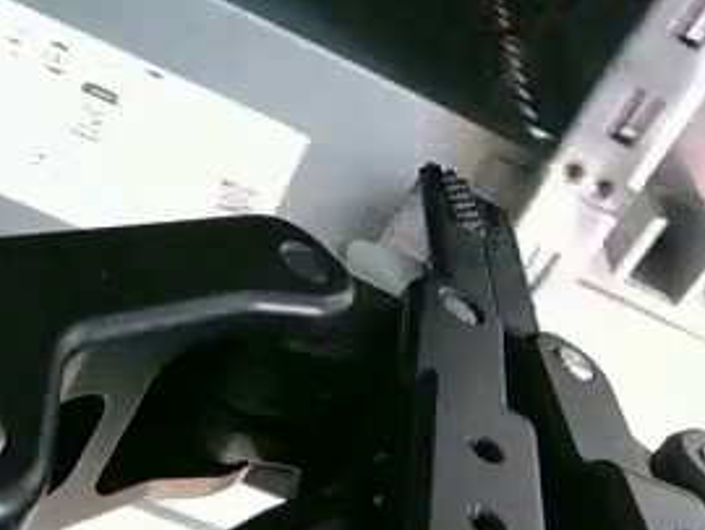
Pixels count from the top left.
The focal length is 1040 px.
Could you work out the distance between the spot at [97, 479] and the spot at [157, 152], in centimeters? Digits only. 13.0
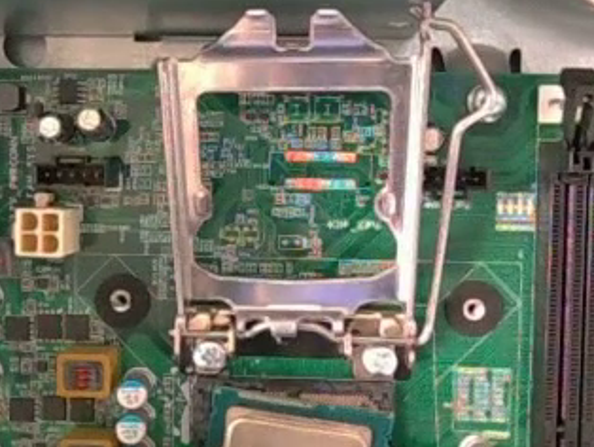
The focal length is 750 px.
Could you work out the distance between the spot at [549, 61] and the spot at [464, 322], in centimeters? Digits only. 6.0
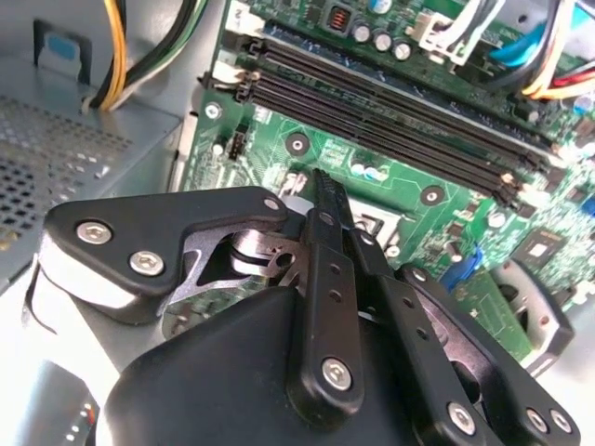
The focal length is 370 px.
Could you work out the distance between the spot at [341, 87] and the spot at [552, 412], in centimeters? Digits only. 13.5
